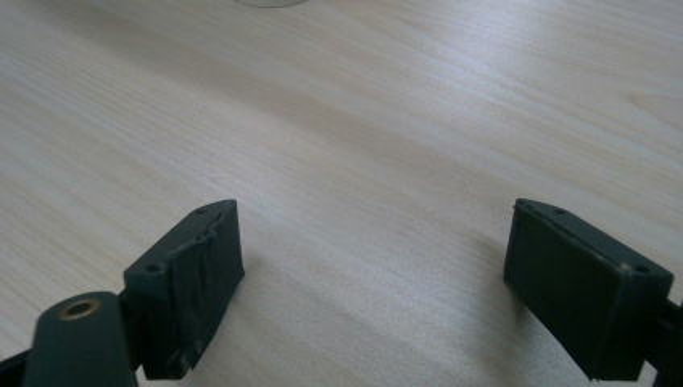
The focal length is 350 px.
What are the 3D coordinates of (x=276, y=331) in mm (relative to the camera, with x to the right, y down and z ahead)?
(-18, 39, 99)

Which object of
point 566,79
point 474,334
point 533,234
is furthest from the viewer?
point 566,79

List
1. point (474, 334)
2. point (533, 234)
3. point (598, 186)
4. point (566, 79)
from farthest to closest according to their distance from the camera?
point (566, 79) > point (598, 186) > point (474, 334) > point (533, 234)

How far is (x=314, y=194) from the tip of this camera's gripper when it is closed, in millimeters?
20

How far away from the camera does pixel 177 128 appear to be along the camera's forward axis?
134mm

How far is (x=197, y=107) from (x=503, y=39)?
13.6cm

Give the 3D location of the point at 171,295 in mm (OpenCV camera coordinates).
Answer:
(-30, 18, 61)

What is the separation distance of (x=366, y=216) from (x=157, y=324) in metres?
0.070

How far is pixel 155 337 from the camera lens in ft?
0.203

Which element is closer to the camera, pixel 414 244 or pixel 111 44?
pixel 414 244

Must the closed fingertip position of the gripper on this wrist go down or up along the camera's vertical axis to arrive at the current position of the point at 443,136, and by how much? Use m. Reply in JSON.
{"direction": "up", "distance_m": 0.028}

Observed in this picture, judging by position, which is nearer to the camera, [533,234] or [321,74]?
[533,234]

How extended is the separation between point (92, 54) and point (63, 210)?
79mm

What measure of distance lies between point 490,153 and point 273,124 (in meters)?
0.082

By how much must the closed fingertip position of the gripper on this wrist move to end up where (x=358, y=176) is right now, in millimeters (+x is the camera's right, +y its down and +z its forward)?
(-3, -12, 11)

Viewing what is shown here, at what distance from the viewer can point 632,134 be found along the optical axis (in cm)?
13.1

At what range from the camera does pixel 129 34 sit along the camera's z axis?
6.30 inches

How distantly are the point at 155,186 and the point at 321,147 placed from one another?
6.0cm

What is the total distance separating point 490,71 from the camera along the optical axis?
14.7 cm

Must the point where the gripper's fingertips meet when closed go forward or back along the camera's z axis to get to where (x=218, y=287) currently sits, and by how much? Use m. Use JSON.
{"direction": "back", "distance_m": 0.035}

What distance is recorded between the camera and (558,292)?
0.070 metres

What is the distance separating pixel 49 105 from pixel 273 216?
0.350 feet

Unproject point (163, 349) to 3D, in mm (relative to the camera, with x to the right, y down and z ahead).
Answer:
(-32, 28, 63)

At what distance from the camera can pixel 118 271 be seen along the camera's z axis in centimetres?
10.7

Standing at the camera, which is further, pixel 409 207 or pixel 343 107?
pixel 343 107

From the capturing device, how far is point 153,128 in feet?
0.438

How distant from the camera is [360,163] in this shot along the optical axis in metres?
0.126
